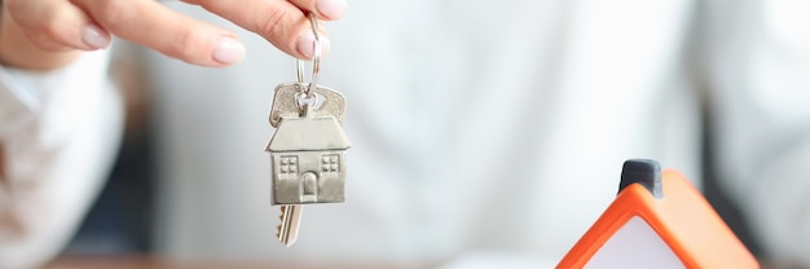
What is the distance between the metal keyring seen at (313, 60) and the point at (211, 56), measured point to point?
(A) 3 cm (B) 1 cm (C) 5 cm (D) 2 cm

(C)

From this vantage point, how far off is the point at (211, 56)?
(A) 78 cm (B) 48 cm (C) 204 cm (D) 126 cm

(B)

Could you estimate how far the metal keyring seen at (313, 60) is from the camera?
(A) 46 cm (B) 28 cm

(A)

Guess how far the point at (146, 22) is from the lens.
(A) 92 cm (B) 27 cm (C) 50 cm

(C)

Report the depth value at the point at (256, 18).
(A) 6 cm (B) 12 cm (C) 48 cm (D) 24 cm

(C)

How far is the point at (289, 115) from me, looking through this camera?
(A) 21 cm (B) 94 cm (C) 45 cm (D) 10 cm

(C)

